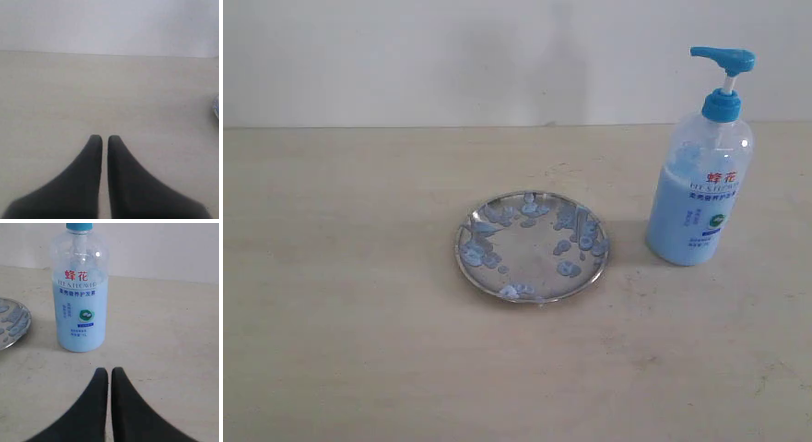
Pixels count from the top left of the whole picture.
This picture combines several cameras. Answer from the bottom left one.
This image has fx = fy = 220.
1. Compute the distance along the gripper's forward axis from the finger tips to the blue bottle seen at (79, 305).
0.220 m.
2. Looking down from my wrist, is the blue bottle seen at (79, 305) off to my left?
Yes.
